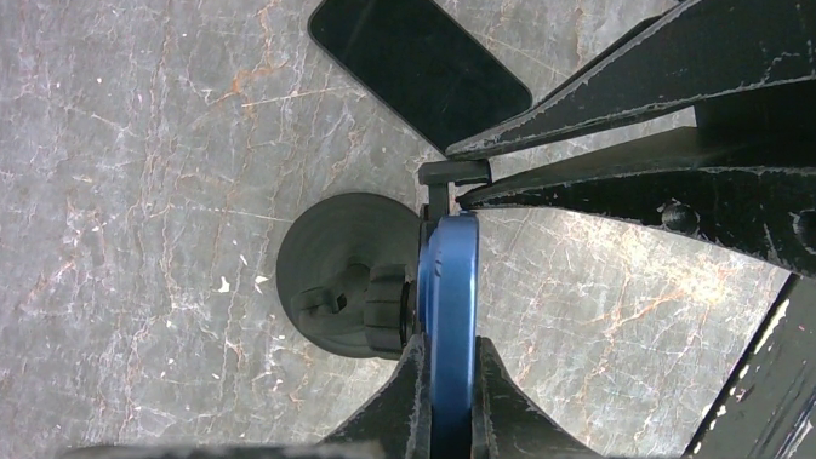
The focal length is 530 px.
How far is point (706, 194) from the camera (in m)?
0.113
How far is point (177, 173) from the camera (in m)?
0.348
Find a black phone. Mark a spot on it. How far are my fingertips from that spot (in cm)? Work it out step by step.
Where the fingertips would meet: pixel (457, 347), depth ~ 14.9 cm
Black phone: pixel (386, 32), depth ~ 34.2 cm
Ahead = object depth - fingertip depth = 34.2 - 14.9 = 19.3 cm
Right of the fingertips ~ -4.9 cm
Down from the fingertips ~ -18.2 cm
Distance = sqrt(ahead**2 + right**2 + down**2) = sqrt(19.3**2 + (-4.9)**2 + (-18.2)**2) = 27.0 cm
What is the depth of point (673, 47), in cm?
10.4
